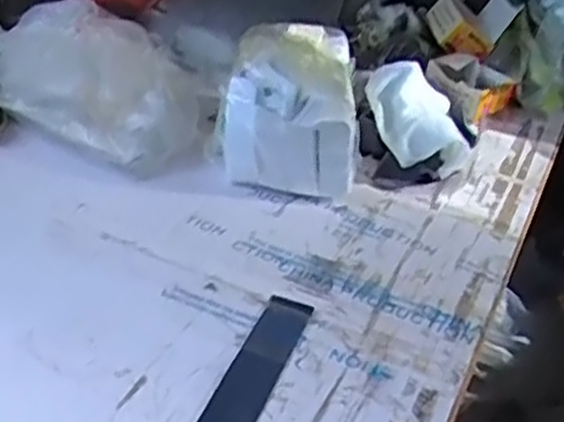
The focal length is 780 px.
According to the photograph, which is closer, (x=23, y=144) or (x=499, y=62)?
(x=23, y=144)

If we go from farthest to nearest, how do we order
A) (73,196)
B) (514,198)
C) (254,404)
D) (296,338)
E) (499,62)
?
(499,62)
(514,198)
(73,196)
(296,338)
(254,404)

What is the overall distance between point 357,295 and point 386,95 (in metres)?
0.292

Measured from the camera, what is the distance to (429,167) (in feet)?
2.759

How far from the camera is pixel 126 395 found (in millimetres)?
570

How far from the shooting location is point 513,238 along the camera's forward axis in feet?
2.540

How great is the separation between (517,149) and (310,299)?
366mm

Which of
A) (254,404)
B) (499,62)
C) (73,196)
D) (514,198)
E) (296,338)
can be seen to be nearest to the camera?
(254,404)

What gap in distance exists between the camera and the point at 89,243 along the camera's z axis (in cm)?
69.6

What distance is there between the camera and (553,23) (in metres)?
0.945

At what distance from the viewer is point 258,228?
29.24 inches

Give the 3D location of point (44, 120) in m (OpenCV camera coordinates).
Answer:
(-0.247, -0.094, 0.807)

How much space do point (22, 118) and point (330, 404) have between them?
464 mm

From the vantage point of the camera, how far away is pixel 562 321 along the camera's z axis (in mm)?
871

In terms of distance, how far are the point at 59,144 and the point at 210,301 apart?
0.266 meters

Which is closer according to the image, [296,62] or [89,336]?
[89,336]

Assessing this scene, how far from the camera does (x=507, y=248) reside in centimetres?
75.3

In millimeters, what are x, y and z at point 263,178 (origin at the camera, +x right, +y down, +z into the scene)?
(-19, -32, 776)

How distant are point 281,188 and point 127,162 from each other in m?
0.156

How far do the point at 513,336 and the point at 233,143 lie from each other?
0.375 meters

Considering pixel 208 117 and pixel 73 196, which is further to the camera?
pixel 208 117

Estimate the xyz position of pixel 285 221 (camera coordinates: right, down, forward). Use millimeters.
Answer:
(3, 10, 749)

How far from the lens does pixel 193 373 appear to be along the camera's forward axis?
1.944 ft
